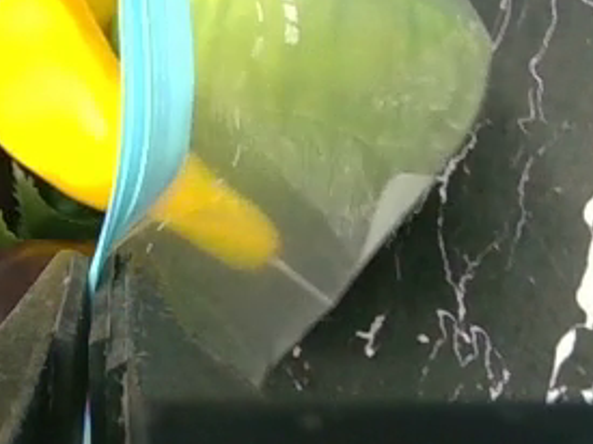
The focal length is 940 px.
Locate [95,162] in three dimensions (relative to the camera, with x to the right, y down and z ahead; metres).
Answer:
(-0.042, -0.012, 0.189)

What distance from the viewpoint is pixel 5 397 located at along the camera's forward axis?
84 mm

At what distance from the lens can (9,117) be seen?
198mm

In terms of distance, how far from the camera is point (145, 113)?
0.136m

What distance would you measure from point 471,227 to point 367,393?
74 mm

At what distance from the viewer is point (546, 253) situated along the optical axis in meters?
0.351

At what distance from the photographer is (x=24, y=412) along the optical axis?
0.264 feet

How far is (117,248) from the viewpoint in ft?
0.458

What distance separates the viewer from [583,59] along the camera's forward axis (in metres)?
0.355

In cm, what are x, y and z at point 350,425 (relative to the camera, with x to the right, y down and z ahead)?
(0.2, 0.7, 3.5)

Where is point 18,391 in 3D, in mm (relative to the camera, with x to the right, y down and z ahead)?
(-26, 16, 85)

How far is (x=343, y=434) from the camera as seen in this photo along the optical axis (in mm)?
36

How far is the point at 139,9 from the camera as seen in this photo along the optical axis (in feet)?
0.440

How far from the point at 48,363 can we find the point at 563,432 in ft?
0.226
